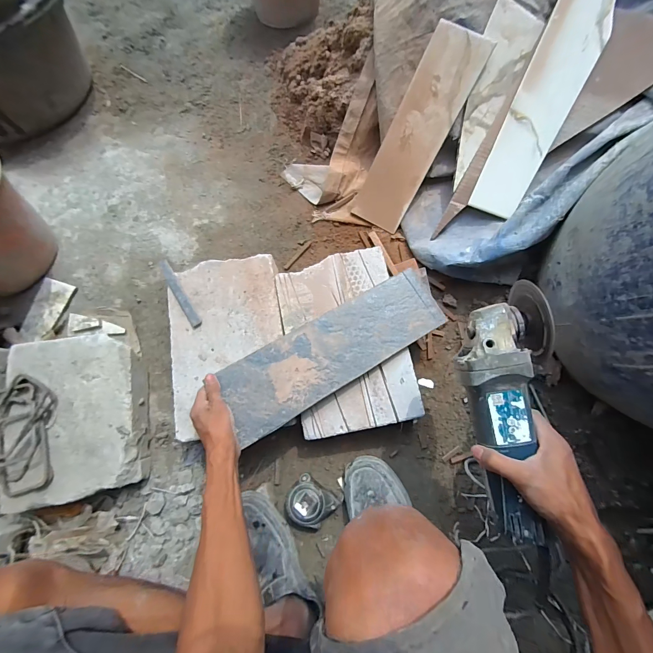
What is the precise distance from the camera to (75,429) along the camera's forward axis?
53.0 cm

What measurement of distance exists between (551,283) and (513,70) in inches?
14.85

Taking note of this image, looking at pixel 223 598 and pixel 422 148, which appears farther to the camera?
pixel 422 148

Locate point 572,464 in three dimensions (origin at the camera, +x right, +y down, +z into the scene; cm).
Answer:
(24.9, 14.0, 33.3)

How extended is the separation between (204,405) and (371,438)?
0.298m

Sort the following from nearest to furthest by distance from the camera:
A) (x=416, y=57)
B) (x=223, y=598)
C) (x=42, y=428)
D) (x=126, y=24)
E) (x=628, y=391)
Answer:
1. (x=223, y=598)
2. (x=628, y=391)
3. (x=42, y=428)
4. (x=416, y=57)
5. (x=126, y=24)

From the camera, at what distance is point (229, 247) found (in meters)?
0.689

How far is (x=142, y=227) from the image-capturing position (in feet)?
2.295

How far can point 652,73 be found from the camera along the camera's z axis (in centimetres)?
49.7

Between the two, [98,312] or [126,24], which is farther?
[126,24]

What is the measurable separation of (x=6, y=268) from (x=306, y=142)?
620mm

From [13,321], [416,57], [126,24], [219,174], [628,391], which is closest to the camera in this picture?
[628,391]

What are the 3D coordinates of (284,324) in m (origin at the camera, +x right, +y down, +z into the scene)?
(-0.073, -0.003, 0.572)

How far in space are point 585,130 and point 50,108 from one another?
1140 mm

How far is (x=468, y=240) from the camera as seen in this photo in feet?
1.992

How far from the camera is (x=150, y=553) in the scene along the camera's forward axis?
1.790 feet

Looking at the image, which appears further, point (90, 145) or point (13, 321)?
point (90, 145)

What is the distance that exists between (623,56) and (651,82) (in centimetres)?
5.7

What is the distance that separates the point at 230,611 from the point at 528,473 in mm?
321

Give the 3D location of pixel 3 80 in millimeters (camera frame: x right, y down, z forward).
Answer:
(-684, -521, 687)

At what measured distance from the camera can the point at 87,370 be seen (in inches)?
21.65

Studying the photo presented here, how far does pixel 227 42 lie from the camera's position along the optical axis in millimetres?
935

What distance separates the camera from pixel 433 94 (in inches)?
22.62
